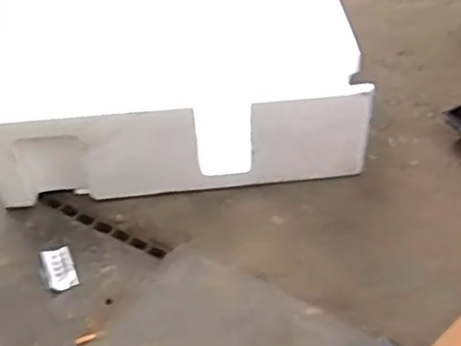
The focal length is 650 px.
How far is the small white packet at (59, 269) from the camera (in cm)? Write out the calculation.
Edge pixels: (51, 249), (64, 291)
Actual size ≈ 7.9 cm
Size in the image = √((64 - 51)² + (291 - 249)²) = 44 px
Depth = focal length × actual size / size in the image = 650 × 7.9 / 44 = 116.7 cm
